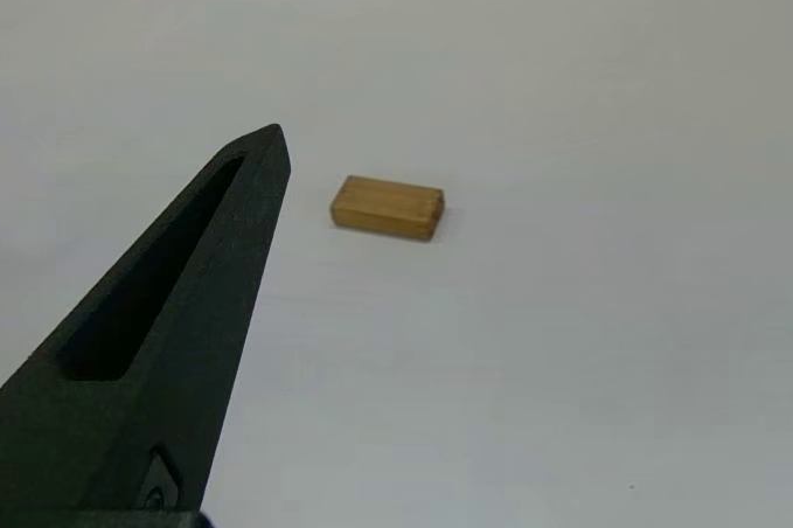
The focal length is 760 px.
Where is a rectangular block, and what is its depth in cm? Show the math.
Location: (387, 206)
Edges: (333, 200), (441, 217)
Apparent size = √((441 - 333)² + (217 - 200)²) = 109 px
Real size ≈ 6.1 cm
Depth = focal length · real size / apparent size = 760 · 6.1 / 109 = 42.5 cm
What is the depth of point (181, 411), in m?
0.081
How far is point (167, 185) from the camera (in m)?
0.451
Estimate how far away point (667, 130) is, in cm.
48.3
